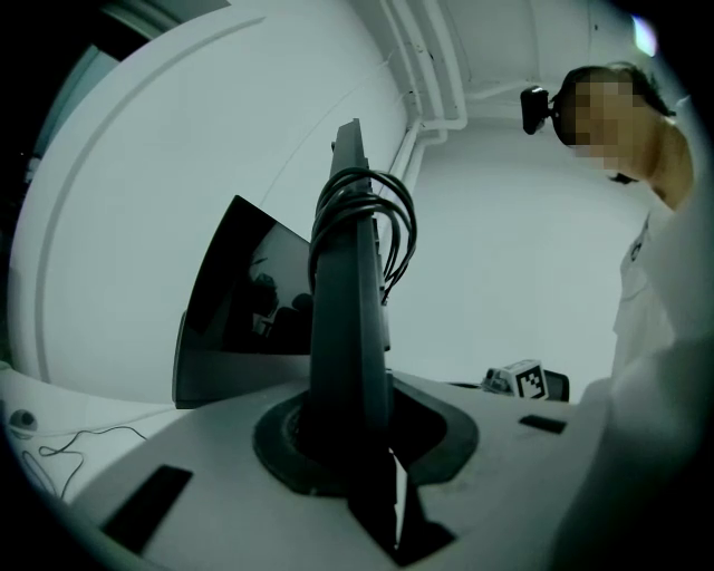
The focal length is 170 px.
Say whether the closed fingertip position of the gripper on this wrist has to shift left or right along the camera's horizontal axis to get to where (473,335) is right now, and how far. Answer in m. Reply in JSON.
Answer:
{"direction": "right", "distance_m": 0.657}

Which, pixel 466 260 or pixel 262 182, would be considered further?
pixel 466 260

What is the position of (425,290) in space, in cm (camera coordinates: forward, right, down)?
(104.6, 43.2, 2.5)

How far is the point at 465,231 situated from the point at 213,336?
1369 mm

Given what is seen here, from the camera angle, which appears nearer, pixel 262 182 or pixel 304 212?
pixel 262 182

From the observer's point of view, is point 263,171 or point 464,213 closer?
point 263,171

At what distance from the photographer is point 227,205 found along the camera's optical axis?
35.5 cm

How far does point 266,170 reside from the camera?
41.2 centimetres

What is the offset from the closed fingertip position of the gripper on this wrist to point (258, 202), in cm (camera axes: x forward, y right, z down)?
(31.7, -30.7, -30.5)

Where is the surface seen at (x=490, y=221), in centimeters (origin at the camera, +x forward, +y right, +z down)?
(97.8, 93.7, -46.8)

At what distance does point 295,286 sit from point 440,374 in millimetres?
954

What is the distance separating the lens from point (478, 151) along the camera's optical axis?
1.181 meters

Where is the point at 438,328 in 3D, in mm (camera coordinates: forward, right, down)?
(945, 484, 253)

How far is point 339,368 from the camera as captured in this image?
0.255 ft

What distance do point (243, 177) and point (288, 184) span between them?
0.154 m

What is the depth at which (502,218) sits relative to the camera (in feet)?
3.090

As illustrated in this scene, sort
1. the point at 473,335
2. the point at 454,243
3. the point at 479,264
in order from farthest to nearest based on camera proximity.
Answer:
the point at 454,243
the point at 479,264
the point at 473,335

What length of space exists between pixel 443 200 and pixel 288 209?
1.219 metres

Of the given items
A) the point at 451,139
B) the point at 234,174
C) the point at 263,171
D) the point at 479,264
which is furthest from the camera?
the point at 451,139

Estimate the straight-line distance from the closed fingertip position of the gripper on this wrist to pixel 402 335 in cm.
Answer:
98.7

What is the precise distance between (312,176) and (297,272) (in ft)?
1.490

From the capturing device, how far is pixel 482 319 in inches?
33.44

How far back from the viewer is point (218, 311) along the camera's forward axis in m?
0.220

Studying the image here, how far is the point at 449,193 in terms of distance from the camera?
3.885 ft

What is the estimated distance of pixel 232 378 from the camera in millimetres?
256

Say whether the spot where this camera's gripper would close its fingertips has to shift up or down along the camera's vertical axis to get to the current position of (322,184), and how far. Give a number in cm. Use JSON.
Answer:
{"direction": "up", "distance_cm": 46.5}

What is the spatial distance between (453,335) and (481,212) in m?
0.915
